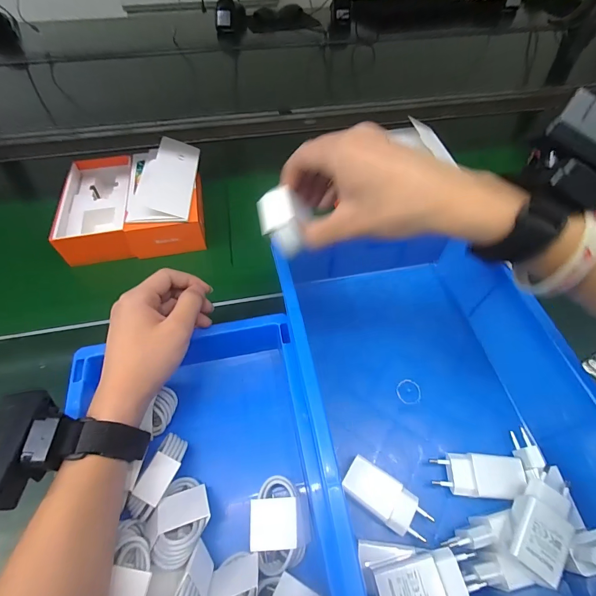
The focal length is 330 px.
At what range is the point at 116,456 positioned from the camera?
24.3 centimetres

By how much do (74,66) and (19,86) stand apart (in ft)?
0.744

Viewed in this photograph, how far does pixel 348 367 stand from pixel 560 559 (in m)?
0.220

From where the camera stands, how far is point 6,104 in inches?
41.97

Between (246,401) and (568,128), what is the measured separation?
331 mm

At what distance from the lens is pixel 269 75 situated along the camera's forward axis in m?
1.148

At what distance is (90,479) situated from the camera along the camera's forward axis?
0.737 ft

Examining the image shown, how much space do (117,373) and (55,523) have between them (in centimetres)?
9.9

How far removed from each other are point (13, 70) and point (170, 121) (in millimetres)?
800

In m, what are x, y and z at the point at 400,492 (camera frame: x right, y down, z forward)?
(0.091, 0.173, 0.297)

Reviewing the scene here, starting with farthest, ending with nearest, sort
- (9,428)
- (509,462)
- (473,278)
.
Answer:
(473,278) > (509,462) > (9,428)

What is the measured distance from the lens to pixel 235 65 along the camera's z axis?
1205 mm

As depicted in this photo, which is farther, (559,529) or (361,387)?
(361,387)

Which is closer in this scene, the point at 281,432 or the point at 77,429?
the point at 77,429

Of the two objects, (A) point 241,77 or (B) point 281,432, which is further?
(A) point 241,77

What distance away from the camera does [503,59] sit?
1.290 metres

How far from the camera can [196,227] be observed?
470 millimetres

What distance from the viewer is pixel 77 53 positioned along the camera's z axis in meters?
1.010

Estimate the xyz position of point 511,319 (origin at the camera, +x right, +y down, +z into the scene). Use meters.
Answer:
(0.221, 0.022, 0.346)

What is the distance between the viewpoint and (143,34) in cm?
99.0

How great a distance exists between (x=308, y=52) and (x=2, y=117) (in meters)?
0.990

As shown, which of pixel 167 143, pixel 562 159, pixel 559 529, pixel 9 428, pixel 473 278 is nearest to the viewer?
pixel 562 159

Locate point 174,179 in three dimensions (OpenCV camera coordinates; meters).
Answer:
(-0.178, -0.171, 0.483)
